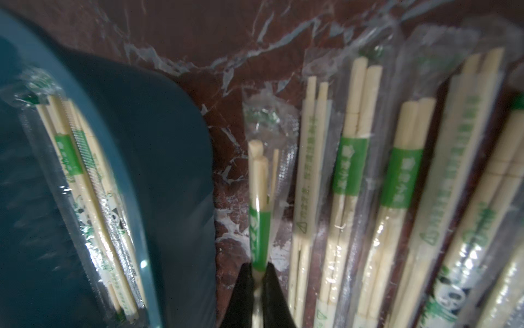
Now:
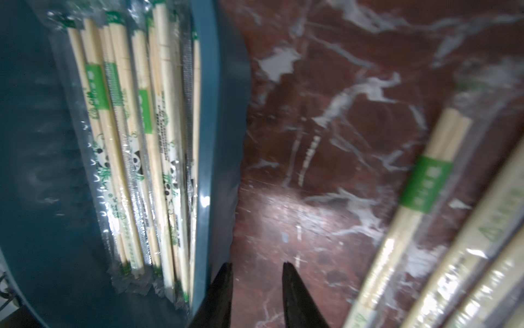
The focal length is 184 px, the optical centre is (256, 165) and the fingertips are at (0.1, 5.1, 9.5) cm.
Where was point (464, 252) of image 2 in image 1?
[298, 244]
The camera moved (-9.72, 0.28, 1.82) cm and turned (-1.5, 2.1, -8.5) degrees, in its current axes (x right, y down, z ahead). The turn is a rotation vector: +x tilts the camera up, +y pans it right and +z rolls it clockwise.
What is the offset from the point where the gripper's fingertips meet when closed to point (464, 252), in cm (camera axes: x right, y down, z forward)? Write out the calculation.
Match in image 1: (298, 244)
Lens distortion: small
Without the rotation = (298, 244) rotated by (1.5, -2.1, 8.5) degrees = (279, 243)
Disparity in x = 279 - 464 = -185 px
Pixels from centre = 279 - 256 = 23 px
Depth = (focal length * move right - pixels from centre * move ahead) / disparity = (184 * (-9.72) - 23 * 1.82) / (-185) = (-1788.48 - 41.86) / (-185) = -1830.34 / (-185) = 9.9 cm
Right of the camera ≈ 11.2 cm
Down from the camera ≈ 4.4 cm
From the fingertips = (right, down, depth) - fingertips = (11.2, 4.4, 9.9) - (0.1, 5.1, 9.5) = (11.1, -0.7, 0.4) cm
Between the fingers? no
